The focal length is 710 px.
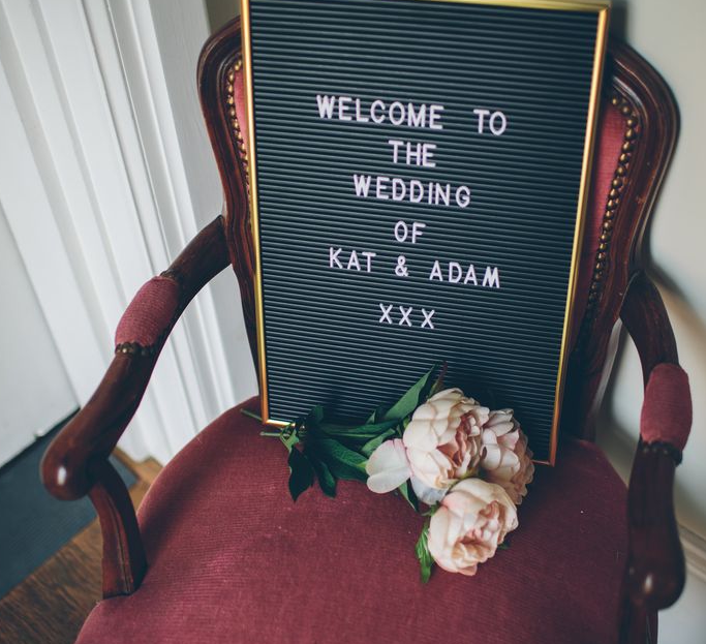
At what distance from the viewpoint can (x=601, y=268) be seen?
2.55ft

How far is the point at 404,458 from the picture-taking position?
2.50 feet

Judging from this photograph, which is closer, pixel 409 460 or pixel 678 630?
pixel 409 460

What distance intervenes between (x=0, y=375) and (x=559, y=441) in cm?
109

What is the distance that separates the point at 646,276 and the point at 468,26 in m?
0.34

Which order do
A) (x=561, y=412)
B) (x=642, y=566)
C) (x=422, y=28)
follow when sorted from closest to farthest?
(x=642, y=566) → (x=422, y=28) → (x=561, y=412)

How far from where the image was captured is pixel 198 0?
0.89m

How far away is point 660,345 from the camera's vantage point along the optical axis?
734 millimetres

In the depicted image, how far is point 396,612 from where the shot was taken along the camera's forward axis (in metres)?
0.72

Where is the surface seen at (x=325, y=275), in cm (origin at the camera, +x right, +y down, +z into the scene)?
(-3, -5, 82)

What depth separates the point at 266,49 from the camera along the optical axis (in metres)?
0.73

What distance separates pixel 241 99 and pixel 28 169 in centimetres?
49

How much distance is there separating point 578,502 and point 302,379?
36cm

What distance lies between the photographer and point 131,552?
0.76 m

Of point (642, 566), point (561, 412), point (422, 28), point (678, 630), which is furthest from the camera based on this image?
point (678, 630)

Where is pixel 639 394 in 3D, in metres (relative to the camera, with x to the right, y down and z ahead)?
(0.38, 0.10, 0.94)

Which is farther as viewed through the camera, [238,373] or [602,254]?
[238,373]

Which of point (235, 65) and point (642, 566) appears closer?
point (642, 566)

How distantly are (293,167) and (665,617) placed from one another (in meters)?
0.92

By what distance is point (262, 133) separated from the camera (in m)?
0.77

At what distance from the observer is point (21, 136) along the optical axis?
1071 mm

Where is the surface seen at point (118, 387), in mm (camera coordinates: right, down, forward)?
(-232, 65, 711)

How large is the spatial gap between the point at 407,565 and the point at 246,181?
466mm
